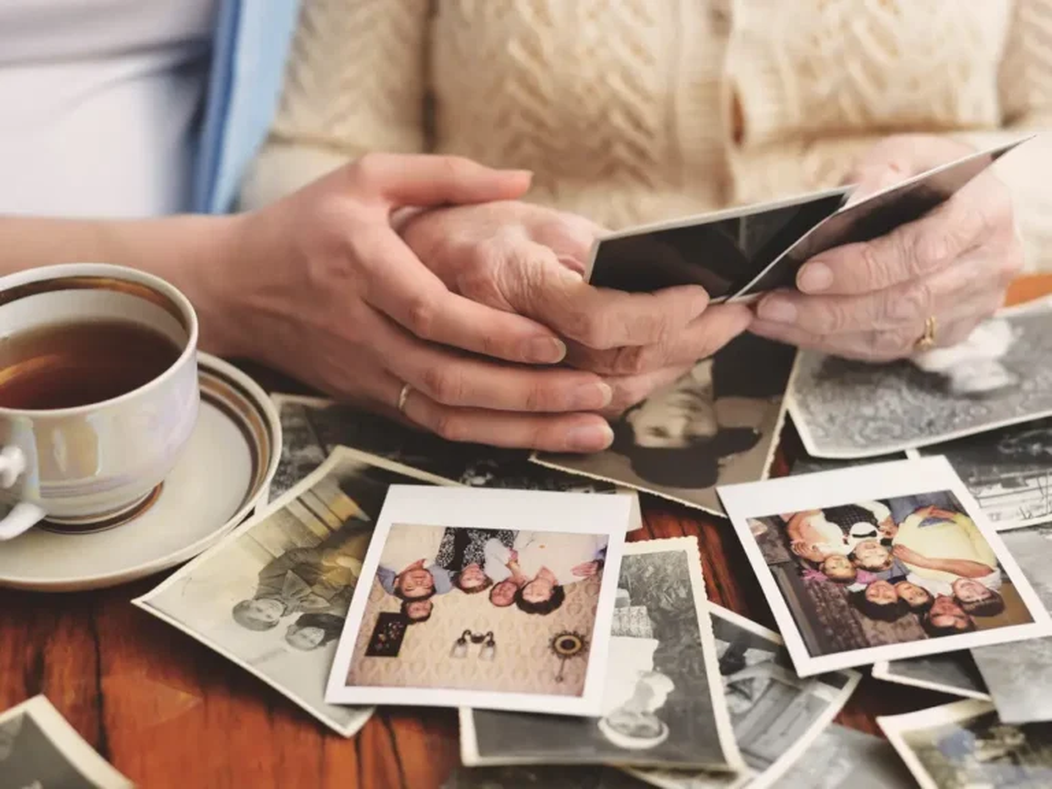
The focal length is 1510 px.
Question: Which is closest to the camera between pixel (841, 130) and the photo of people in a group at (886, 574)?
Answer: The photo of people in a group at (886, 574).

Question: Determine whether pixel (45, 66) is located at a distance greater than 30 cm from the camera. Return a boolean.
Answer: True

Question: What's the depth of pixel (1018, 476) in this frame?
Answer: 56.0 cm.

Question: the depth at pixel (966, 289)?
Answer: 61.0 cm.

